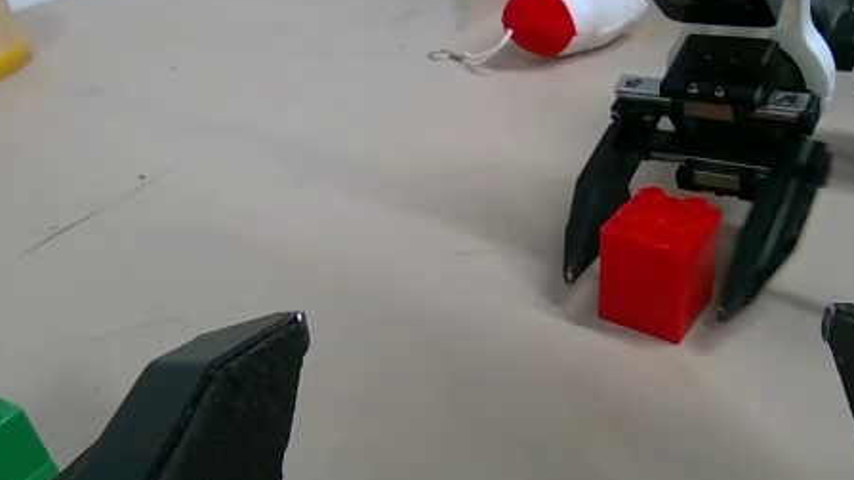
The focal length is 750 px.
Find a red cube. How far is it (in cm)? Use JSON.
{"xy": [660, 242], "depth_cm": 23.9}
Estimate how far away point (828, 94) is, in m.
0.273
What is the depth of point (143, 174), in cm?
39.1
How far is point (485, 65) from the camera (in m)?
0.485
